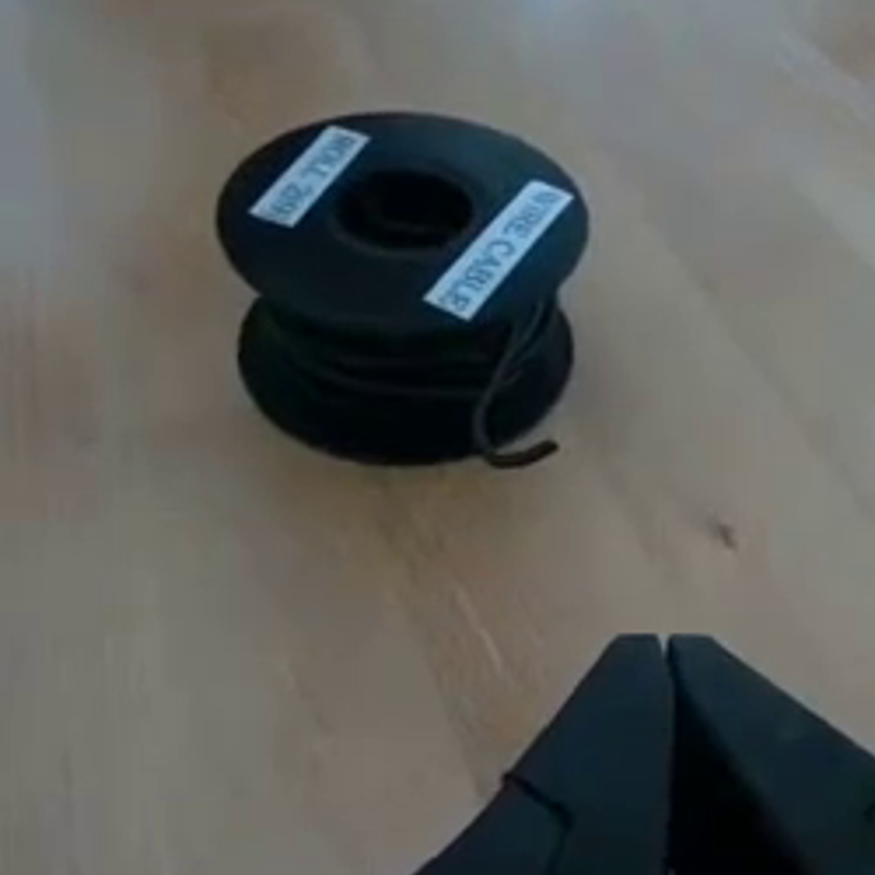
Query: Could you tell me the width of the small black spool near (400, 218)?
A: 32 millimeters
B: 83 millimeters
C: 135 millimeters
D: 52 millimeters
Result: D
Query: Need depth of the small black spool near (400, 218) from the camera.
A: 346 millimeters
B: 215 millimeters
Result: B
Query: What's the distance to the white label near (495, 253) from the camera position?
A: 107 millimeters
B: 203 millimeters
Result: B
